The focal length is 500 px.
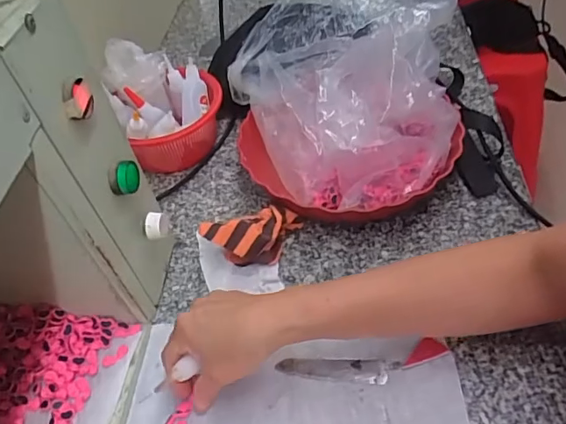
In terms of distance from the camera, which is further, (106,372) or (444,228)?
(444,228)

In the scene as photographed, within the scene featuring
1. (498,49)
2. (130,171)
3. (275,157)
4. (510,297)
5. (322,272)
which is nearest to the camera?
(510,297)

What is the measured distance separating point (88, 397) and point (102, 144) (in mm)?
210

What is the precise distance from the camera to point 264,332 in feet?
1.187

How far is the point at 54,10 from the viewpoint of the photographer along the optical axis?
331 millimetres

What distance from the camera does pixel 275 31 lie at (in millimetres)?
634

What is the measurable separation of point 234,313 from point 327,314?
2.74 inches

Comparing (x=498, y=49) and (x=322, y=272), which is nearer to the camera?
(x=322, y=272)

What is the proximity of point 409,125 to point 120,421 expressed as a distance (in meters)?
0.421

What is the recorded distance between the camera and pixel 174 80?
2.121 ft

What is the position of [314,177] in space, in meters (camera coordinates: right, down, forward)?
(0.033, -0.037, 0.532)

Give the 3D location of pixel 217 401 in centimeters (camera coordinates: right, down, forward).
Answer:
(-5.5, 16.0, 41.7)

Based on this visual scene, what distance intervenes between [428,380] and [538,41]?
1000mm

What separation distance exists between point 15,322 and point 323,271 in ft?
0.952

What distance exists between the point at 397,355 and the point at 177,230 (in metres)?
0.275

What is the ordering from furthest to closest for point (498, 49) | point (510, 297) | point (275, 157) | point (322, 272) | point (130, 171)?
1. point (498, 49)
2. point (275, 157)
3. point (322, 272)
4. point (130, 171)
5. point (510, 297)

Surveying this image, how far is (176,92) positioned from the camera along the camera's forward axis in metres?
0.654

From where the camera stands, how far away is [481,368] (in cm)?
41.1

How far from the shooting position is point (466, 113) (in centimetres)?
58.2

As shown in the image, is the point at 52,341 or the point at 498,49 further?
the point at 498,49

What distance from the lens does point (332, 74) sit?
541 mm

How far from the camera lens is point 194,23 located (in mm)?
888

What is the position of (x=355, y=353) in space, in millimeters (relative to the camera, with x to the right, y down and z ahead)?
(63, 124, 433)
